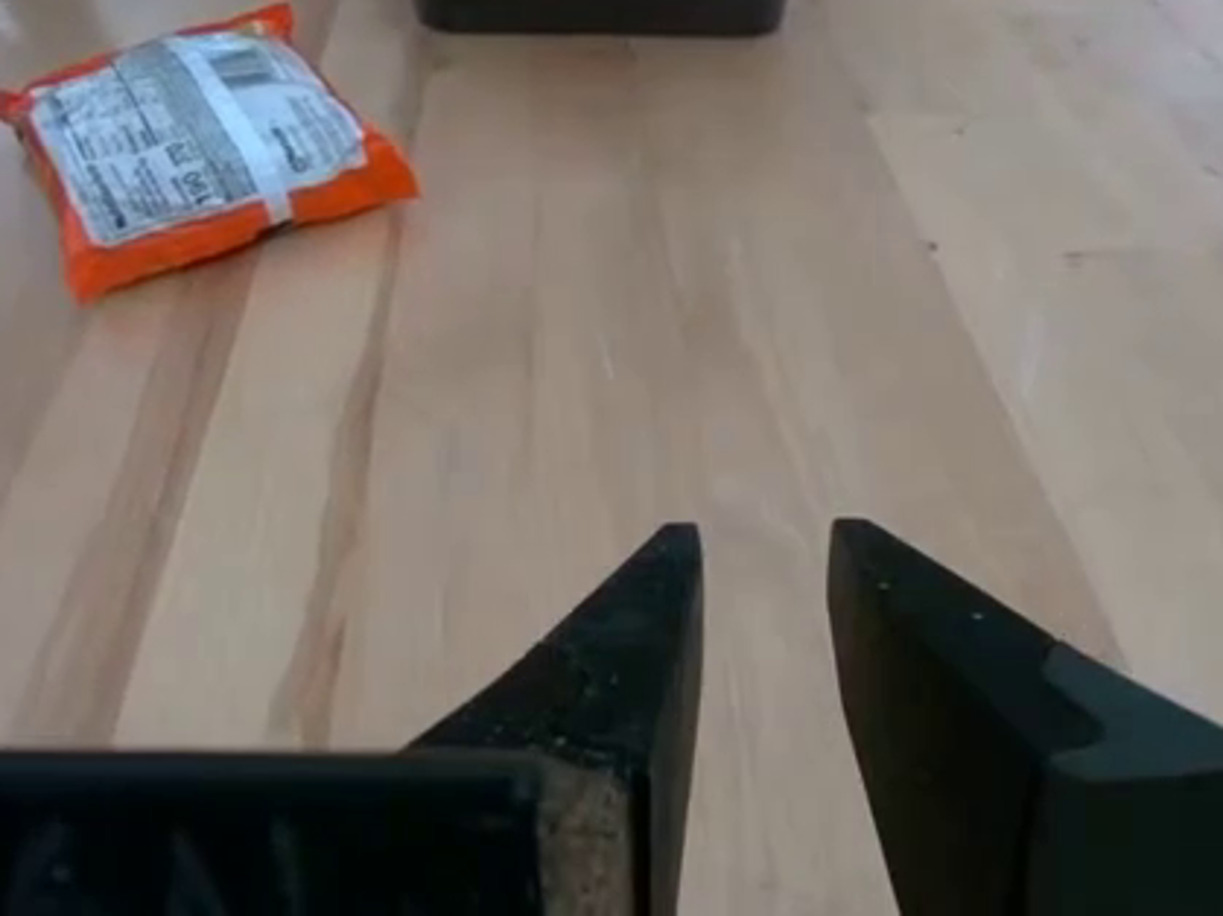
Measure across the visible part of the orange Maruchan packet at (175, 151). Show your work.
Real span ≈ 9.9 cm
Edge pixels: (46, 193), (341, 99)
Apparent span = sqrt((341 - 46)^2 + (193 - 99)^2) = 310 px
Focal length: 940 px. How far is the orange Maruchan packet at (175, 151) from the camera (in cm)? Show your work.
Depth = focal length * real span / apparent span = 940 * 9.9 / 310 = 30.0 cm
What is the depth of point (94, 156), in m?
0.302
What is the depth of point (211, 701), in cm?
20.9
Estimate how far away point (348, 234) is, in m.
0.328
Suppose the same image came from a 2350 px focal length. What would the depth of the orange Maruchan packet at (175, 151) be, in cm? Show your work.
Depth = focal length * real span / apparent span = 2350 * 9.9 / 310 = 75.0 cm
